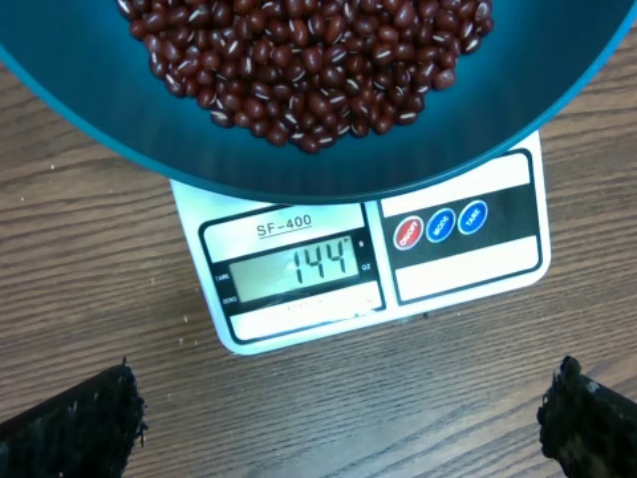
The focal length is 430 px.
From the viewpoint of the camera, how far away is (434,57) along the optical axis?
146 millimetres

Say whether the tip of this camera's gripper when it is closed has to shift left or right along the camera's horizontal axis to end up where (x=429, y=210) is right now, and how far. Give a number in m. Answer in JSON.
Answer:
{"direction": "right", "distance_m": 0.041}

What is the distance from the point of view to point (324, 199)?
0.100m

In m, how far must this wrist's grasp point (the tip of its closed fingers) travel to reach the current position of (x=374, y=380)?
0.120

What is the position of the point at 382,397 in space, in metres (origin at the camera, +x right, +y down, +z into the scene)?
(0.032, 0.078, 0.209)

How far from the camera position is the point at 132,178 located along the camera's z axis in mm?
198

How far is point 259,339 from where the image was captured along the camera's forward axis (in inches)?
7.54

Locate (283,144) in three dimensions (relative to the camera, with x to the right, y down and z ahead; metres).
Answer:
(-0.012, -0.032, 0.148)

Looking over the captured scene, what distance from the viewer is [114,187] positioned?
0.651 feet

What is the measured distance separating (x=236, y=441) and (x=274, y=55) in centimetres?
17.4

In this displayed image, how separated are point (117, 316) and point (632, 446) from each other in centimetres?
19.9

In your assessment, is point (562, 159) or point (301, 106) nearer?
point (301, 106)

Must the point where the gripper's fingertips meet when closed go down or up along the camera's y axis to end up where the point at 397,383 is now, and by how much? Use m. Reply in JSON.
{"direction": "down", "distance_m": 0.037}

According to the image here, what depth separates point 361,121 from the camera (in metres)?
0.149

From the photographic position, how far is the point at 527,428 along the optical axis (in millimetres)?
211

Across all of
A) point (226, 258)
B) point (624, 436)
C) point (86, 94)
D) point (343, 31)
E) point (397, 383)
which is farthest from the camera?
point (397, 383)

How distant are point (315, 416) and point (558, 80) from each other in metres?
0.176

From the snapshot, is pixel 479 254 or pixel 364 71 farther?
pixel 479 254

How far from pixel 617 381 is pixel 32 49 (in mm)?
270

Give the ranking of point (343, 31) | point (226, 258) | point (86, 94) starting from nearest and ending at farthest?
point (86, 94) → point (343, 31) → point (226, 258)

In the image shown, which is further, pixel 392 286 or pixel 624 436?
pixel 392 286

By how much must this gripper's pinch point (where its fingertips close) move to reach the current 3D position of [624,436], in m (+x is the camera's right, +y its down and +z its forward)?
(0.046, 0.000, -0.026)

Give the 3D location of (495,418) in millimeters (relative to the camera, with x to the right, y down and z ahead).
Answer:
(90, 91, 210)

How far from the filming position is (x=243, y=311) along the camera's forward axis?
0.188 m

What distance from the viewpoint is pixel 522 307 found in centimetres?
20.5

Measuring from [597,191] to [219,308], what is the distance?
0.186 metres

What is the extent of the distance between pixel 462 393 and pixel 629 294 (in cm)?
9.8
